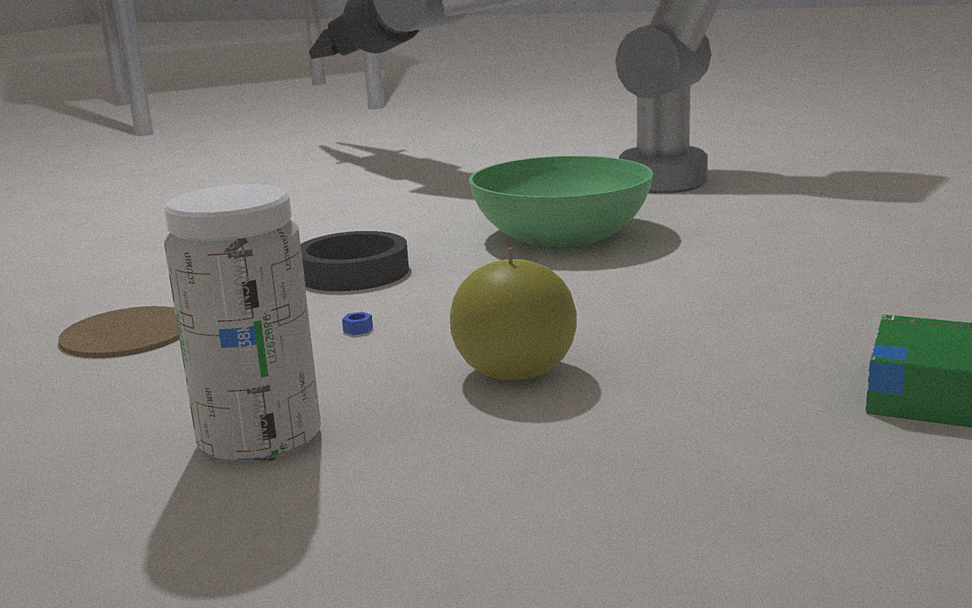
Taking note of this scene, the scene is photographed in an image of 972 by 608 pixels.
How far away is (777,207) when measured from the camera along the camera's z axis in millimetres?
1027

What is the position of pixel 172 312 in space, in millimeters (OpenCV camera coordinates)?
(-244, 7, 806)

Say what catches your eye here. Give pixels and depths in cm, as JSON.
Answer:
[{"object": "nut", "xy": [357, 323], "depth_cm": 75.0}]

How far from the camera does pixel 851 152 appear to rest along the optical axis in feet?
4.084

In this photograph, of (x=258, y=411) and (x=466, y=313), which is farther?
(x=466, y=313)

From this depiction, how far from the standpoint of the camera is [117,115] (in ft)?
5.969

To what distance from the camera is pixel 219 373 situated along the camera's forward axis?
1.802 ft

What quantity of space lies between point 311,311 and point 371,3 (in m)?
0.486

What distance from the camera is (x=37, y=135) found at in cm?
166.2

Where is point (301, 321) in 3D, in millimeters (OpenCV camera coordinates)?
(-101, 10, 565)

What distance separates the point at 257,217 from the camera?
530 mm

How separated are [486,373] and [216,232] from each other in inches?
7.88

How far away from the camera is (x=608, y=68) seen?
209.9cm

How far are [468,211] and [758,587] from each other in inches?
26.63

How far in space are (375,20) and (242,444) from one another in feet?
2.334

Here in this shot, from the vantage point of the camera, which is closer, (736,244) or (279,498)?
(279,498)

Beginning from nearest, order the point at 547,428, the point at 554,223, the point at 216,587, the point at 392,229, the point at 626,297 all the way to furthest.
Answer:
the point at 216,587 < the point at 547,428 < the point at 626,297 < the point at 554,223 < the point at 392,229

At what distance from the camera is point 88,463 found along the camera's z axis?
1.913 feet
